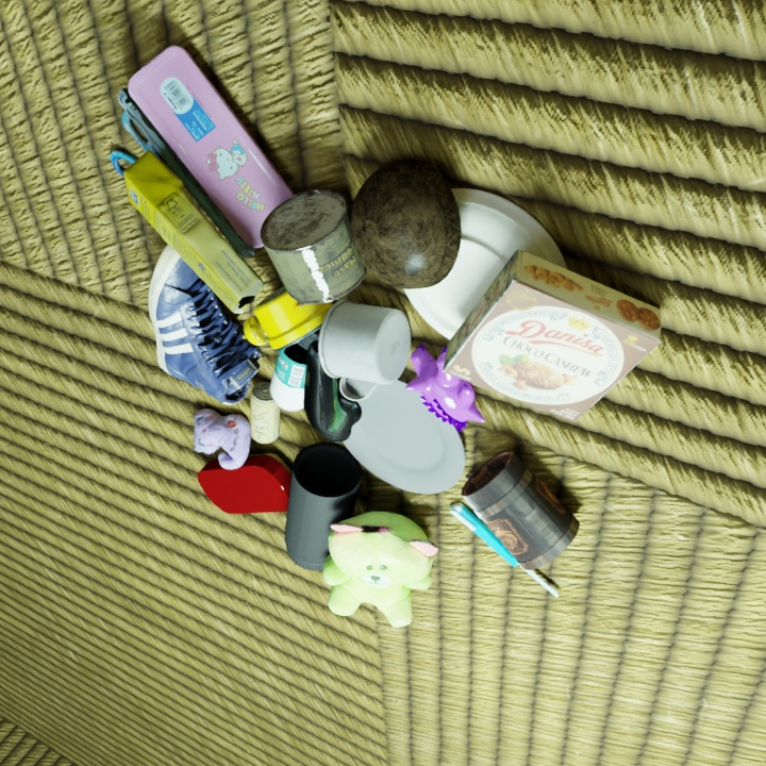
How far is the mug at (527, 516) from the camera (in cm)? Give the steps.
Opposite edges: (478, 467), (558, 555)
Physical span: about 13.1 cm
Span in pixels = sqrt((558 - 478)^2 + (555 - 467)^2) = 119 px
Focal length: about 980 px
Depth = focal length * physical span / span in pixels = 980 * 13.1 / 119 = 107.9 cm
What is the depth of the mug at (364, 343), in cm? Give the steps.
Opposite edges: (364, 304), (365, 396)
Physical span: about 9.7 cm
Span in pixels = sqrt((365 - 364)^2 + (396 - 304)^2) = 92 px
Depth = focal length * physical span / span in pixels = 980 * 9.7 / 92 = 103.3 cm
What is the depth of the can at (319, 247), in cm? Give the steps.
Opposite edges: (301, 192), (331, 302)
Physical span: about 11.3 cm
Span in pixels = sqrt((331 - 301)^2 + (302 - 192)^2) = 114 px
Depth = focal length * physical span / span in pixels = 980 * 11.3 / 114 = 97.1 cm
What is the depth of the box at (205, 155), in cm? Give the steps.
Opposite edges: (132, 75), (262, 245)
Physical span: about 22.4 cm
Span in pixels = sqrt((262 - 132)^2 + (245 - 75)^2) = 214 px
Depth = focal length * physical span / span in pixels = 980 * 22.4 / 214 = 102.6 cm
